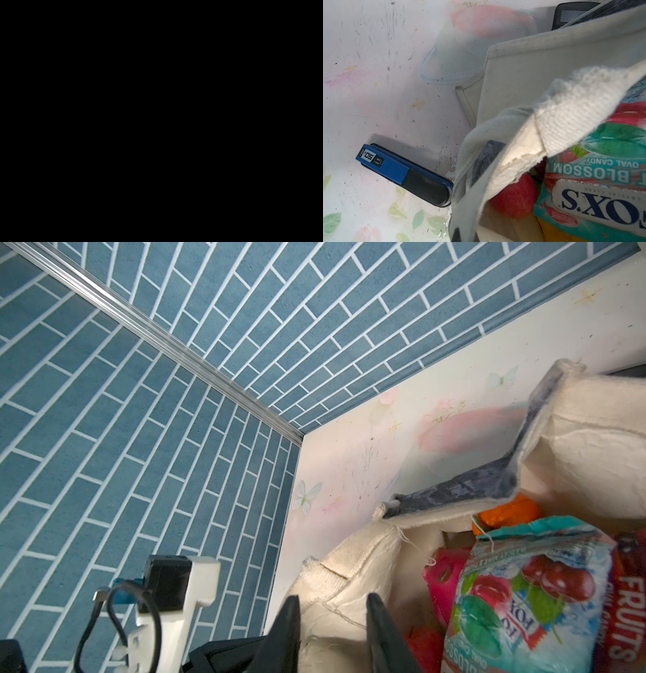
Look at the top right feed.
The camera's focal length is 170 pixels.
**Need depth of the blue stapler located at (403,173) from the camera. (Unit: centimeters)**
21.1

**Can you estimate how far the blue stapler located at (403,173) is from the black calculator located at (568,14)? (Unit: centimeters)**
37.3

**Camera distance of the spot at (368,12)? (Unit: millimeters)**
326

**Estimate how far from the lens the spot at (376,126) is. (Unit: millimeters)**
268

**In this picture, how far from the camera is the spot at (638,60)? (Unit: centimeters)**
7.7

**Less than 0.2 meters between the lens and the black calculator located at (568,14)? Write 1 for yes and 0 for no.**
0

